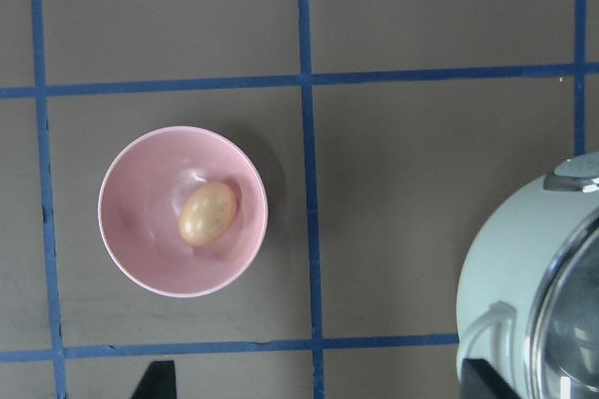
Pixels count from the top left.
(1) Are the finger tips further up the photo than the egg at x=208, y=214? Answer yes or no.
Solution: no
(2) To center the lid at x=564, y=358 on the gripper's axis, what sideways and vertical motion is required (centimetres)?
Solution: 21.3 cm to the right, then 8.7 cm down
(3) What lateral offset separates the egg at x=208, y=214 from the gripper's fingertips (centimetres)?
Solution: 7.2 cm to the left
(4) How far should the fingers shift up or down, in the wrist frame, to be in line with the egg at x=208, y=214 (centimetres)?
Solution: 2.4 cm up
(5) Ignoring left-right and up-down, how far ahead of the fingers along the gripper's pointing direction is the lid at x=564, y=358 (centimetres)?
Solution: 19.8 cm
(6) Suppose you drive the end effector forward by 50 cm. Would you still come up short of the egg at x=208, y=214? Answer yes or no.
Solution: no
